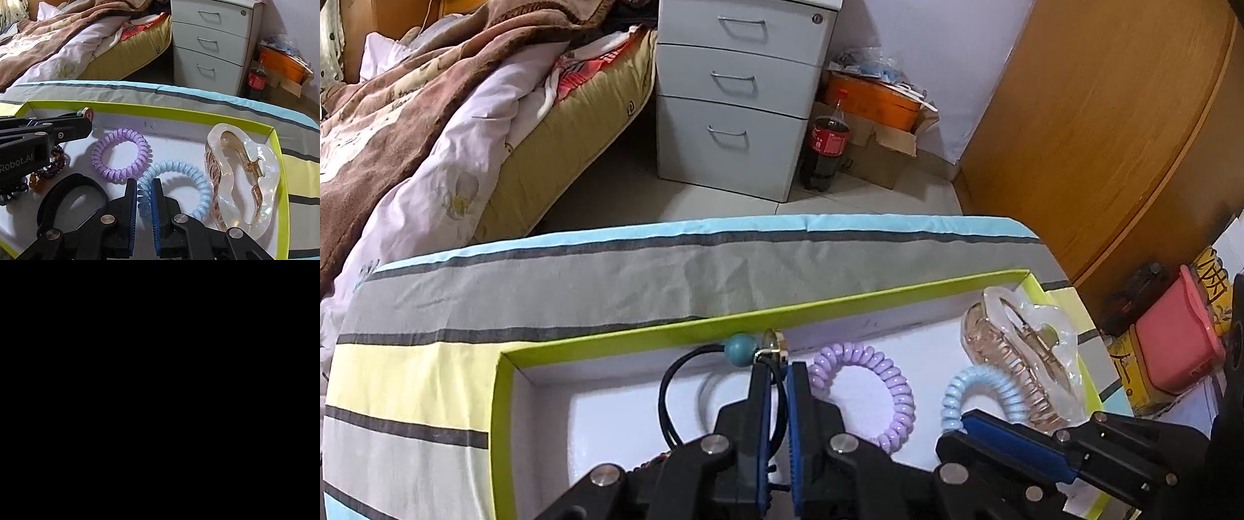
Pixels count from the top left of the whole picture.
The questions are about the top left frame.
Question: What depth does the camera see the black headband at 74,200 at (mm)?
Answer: 128 mm

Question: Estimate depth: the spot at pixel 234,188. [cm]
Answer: 13.4 cm

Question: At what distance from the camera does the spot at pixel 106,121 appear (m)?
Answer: 0.175 m

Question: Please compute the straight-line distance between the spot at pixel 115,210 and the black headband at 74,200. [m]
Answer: 0.067 m

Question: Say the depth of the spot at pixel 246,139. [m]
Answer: 0.129 m

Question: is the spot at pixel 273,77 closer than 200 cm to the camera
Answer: Yes

